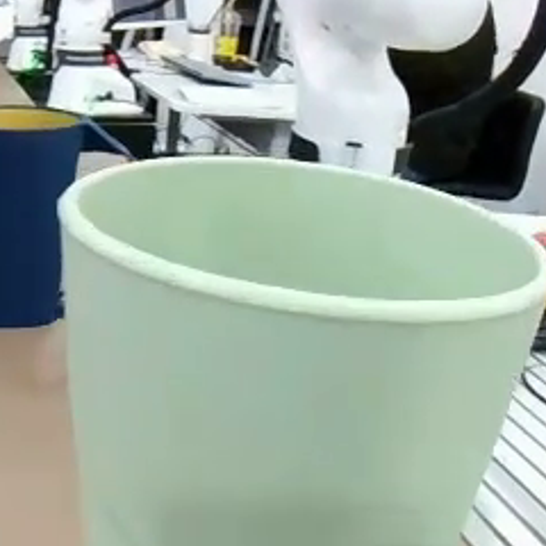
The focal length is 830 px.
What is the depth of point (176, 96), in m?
2.106
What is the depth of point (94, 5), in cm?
168.7
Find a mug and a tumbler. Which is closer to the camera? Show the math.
Mug: pixel (14, 214), depth ≈ 41.9 cm
Tumbler: pixel (296, 513), depth ≈ 12.1 cm
Compare the depths: 12.1 < 41.9
Closer to the camera: tumbler
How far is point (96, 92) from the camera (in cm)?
177.4
